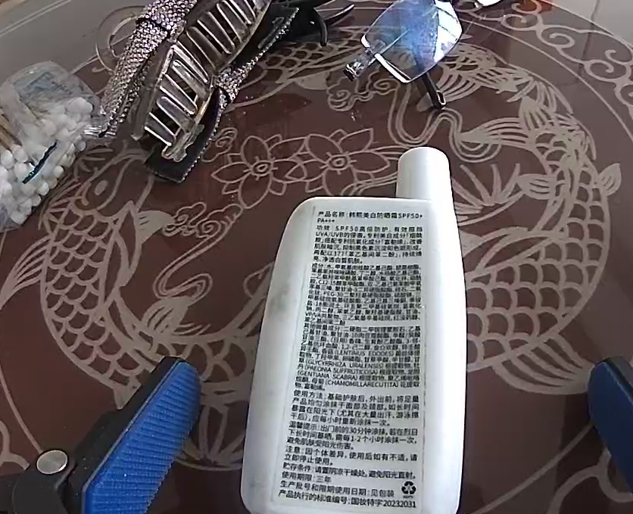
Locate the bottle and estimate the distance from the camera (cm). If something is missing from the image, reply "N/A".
[363, 364], 9.4 cm
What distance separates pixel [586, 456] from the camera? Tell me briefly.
Measured from the camera, pixel [586, 456] is 9.5 cm away.
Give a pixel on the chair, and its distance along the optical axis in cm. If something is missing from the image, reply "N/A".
N/A
